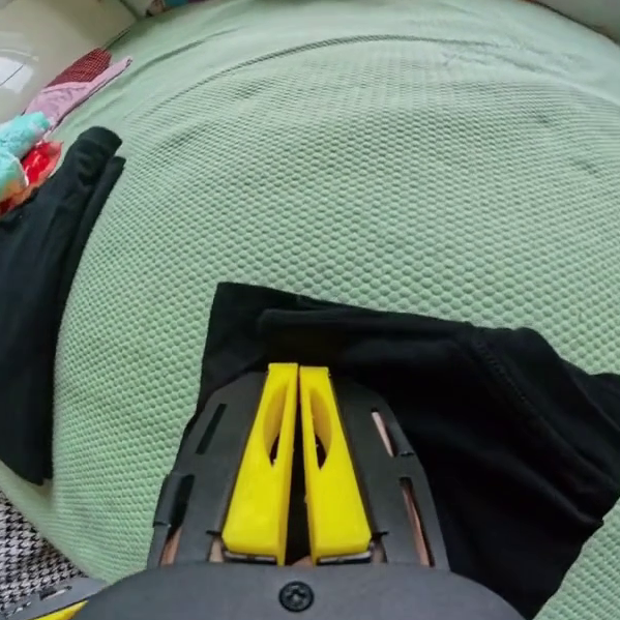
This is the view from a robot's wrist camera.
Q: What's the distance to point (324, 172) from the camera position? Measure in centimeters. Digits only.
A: 20.8
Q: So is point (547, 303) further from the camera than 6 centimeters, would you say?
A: yep
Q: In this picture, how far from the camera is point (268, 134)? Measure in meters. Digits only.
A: 0.235
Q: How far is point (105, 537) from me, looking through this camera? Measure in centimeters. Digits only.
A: 15.8
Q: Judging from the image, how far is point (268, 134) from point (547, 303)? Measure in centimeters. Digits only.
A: 24.6
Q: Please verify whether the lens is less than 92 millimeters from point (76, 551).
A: nope
